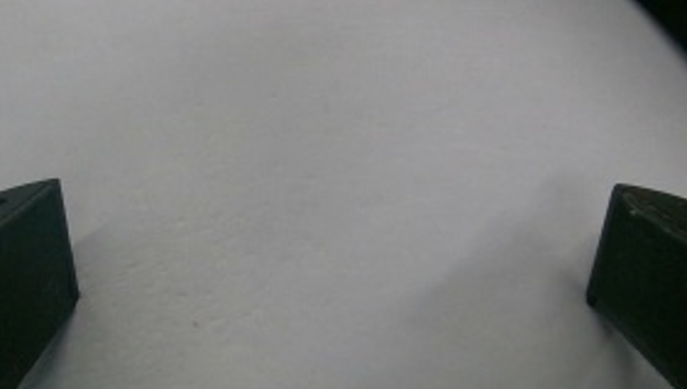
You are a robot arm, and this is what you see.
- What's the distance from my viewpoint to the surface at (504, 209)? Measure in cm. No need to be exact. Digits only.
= 11
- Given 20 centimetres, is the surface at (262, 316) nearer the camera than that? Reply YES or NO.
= YES
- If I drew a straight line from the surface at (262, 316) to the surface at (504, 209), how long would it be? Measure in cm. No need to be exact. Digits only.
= 5
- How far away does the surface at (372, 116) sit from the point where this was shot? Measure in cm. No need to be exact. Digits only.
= 11
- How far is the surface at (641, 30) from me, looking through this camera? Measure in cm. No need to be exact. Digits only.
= 13
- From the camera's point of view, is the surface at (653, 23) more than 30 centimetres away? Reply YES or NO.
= NO
